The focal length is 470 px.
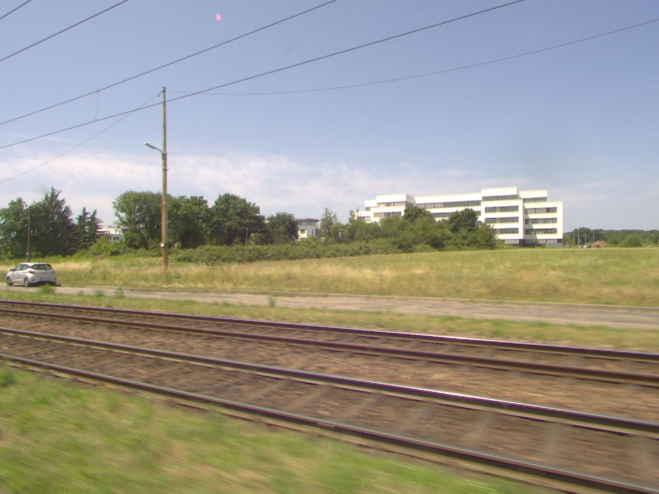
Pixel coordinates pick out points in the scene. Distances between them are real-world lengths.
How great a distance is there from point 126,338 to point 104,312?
5.63 metres

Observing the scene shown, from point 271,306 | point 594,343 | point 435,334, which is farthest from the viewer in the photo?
point 271,306

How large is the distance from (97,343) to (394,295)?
11.5 metres

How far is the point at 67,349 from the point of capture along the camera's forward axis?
9.22 meters

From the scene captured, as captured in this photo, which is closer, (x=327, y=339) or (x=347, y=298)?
(x=327, y=339)

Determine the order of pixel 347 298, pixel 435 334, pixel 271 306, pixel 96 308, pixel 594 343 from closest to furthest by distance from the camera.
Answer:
1. pixel 594 343
2. pixel 435 334
3. pixel 271 306
4. pixel 96 308
5. pixel 347 298

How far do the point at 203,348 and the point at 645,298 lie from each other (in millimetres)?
13587

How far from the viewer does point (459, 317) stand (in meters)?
11.0

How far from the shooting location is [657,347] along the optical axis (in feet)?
26.5

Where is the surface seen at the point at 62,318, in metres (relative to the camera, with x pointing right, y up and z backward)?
(-7.79, -2.00, -13.63)

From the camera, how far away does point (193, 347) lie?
8.89 metres

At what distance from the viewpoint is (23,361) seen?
7.94m

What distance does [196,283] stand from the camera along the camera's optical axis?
2460 cm

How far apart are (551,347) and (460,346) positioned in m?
1.59

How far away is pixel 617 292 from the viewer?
15376 millimetres

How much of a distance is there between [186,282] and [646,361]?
22.2 metres

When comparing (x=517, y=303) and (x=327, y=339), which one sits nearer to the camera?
(x=327, y=339)

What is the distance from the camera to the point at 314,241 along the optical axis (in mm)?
66603

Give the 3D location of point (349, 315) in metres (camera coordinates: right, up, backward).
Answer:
(0.52, -1.68, -11.84)

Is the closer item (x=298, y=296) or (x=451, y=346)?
(x=451, y=346)

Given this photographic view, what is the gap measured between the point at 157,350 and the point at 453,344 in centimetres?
552

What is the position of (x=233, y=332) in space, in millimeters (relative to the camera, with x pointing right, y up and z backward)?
(-2088, -1792, -10091)

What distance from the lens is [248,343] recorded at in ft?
30.6
